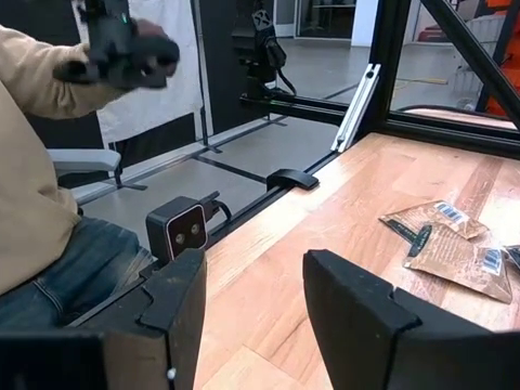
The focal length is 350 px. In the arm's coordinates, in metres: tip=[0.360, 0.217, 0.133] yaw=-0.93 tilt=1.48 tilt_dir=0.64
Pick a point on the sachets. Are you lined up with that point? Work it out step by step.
Sachets: at (463, 247)
Going straight down, the gripper lands: below the image
Error right in the image ≈ 0.198 m
Error up in the image ≈ 0.167 m
Image right, in the arm's axes = (cos(yaw), sin(yaw)) = (cos(-0.93), sin(-0.93)) = (0.598, -0.802)
Image up, in the arm's axes = (-sin(yaw), cos(yaw)) = (0.802, 0.598)
Move = error right × image right + error up × image up = 0.198 × (0.598, -0.802) + 0.167 × (0.802, 0.598) = (0.252, -0.059) m
Target = tip + move = (0.360, 0.217) + (0.252, -0.059) = (0.612, 0.158) m
Length of the move = √(0.252² + (-0.059)²) = 0.259 m
Lined up (within 0.02 m)? 0.259 ≥ 0.02, so no
